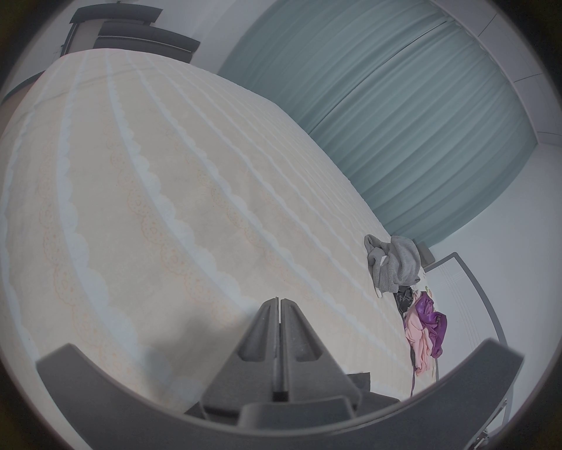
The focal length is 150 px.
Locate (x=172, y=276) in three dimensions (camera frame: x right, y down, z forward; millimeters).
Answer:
(-76, 36, 90)

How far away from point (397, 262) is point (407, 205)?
1.271 metres

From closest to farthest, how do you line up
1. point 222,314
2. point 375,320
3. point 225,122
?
1. point 222,314
2. point 375,320
3. point 225,122

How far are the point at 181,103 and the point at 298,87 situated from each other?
5.041 ft

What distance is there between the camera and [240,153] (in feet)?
0.774

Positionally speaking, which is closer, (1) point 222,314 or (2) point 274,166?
(1) point 222,314

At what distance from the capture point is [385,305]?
30.0 cm

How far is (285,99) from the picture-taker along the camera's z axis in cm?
128.0

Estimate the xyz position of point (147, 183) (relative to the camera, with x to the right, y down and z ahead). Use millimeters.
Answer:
(-120, -37, 108)

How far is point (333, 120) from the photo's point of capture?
119.4 cm

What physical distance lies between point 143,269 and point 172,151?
13.8cm

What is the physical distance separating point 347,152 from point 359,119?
321 millimetres

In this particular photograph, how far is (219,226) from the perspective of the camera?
14.0 cm

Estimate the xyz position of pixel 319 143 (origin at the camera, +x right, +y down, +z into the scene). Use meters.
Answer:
(0.377, -0.793, 1.343)

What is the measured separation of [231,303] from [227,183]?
13.5cm

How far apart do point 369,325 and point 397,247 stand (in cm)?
24.5

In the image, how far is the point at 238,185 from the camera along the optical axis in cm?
19.0

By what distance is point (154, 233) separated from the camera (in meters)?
0.096

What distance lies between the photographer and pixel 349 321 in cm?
18.4

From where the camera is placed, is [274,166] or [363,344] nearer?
[363,344]

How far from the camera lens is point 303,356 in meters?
0.050

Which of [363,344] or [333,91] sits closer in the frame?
[363,344]

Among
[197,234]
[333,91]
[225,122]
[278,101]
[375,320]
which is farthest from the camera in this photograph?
[278,101]
